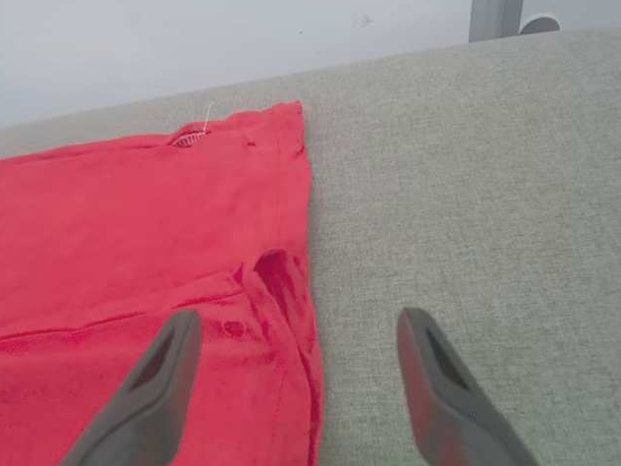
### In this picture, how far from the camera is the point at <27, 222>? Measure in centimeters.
27.5cm

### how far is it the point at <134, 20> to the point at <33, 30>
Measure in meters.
0.108m

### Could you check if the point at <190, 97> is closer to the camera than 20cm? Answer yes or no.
No

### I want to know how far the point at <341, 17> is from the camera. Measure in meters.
0.510m

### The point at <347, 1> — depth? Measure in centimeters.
49.8cm

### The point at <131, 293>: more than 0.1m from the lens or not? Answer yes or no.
Yes

